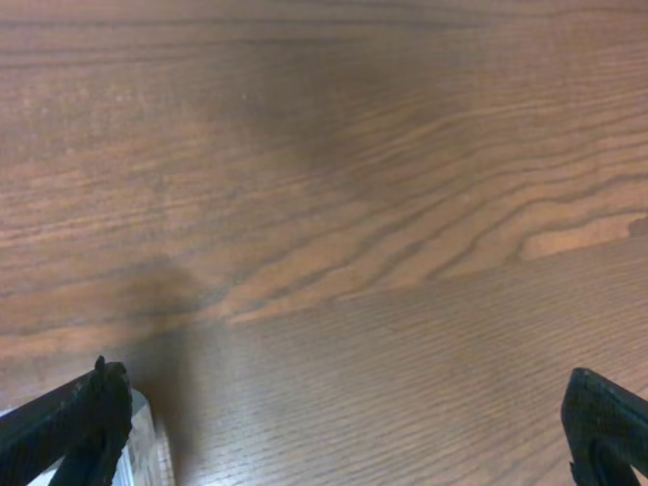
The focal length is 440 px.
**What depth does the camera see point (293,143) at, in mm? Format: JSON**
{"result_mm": 317}

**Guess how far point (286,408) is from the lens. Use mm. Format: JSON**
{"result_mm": 297}

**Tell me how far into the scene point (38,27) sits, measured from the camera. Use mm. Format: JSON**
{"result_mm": 304}

